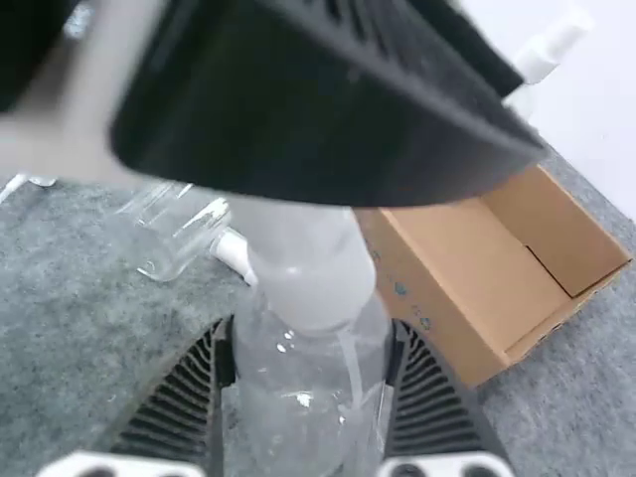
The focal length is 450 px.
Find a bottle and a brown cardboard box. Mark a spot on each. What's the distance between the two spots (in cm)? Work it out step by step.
Bottle: at (310, 338), depth ≈ 10.4 cm
Brown cardboard box: at (487, 272), depth ≈ 32.0 cm
Offset in the image plane ≈ 11.8 cm
Depth offset = 32.0 - 10.4 = 21.6 cm
Total distance = sqrt(offset in the image plane^2 + depth offset^2) = sqrt(11.8^2 + 21.6^2) = 24.6 cm
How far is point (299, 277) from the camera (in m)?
0.084
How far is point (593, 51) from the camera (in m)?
0.414
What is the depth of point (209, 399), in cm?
9.5
